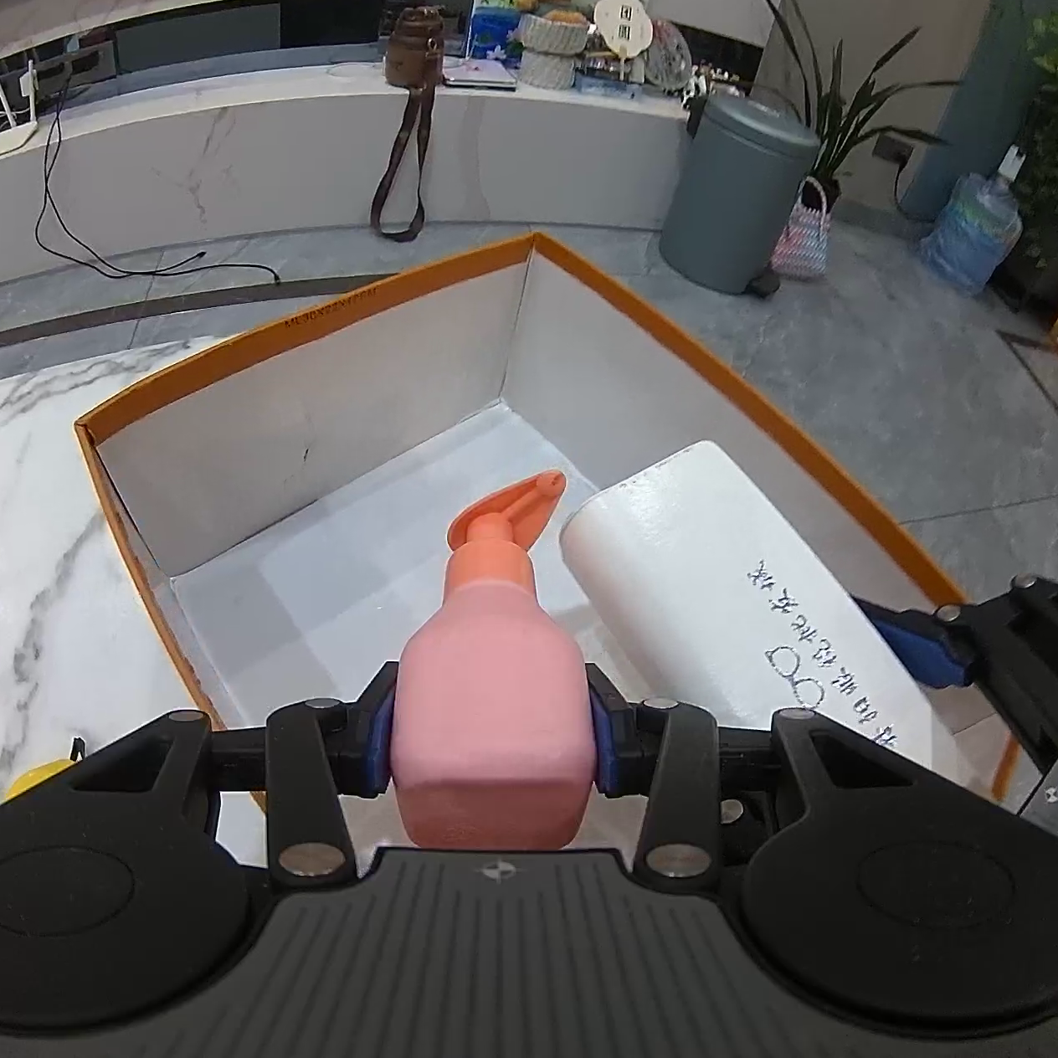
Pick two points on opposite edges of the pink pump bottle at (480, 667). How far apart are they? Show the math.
True span ~ 3.7 cm
Opposite edges: (397, 677), (583, 657)
Span in pixels = sqrt((583 - 397)**2 + (677 - 657)**2) = 187 px
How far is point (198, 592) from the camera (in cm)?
26.4
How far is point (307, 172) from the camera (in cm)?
103.3
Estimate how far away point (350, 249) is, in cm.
111.7
